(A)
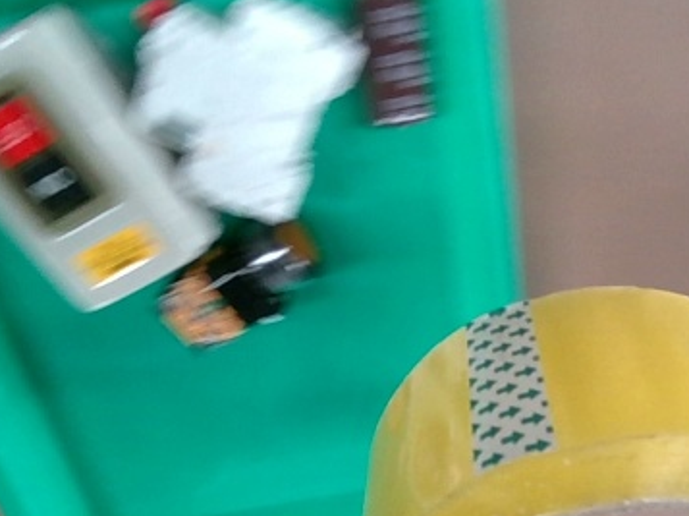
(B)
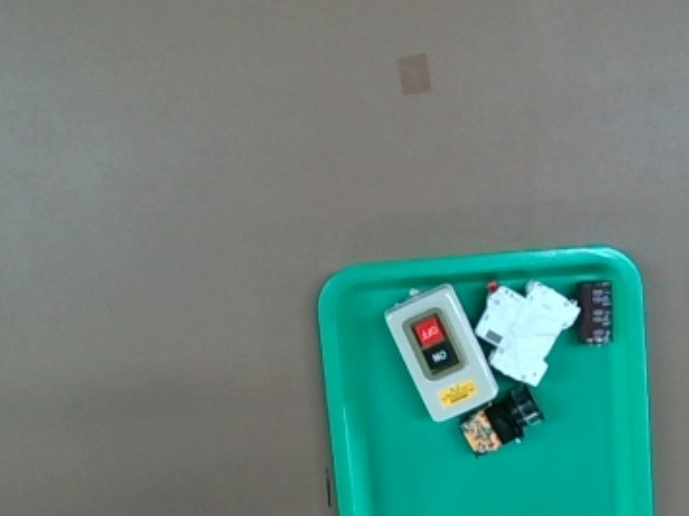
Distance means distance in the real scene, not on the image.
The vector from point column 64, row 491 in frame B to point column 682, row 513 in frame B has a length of 54.7 centimeters.
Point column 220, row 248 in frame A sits 33.1 centimeters from the camera.
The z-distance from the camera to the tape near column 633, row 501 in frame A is 11.3 centimeters.
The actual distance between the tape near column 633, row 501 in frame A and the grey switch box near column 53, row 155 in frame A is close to 23.9 centimeters.
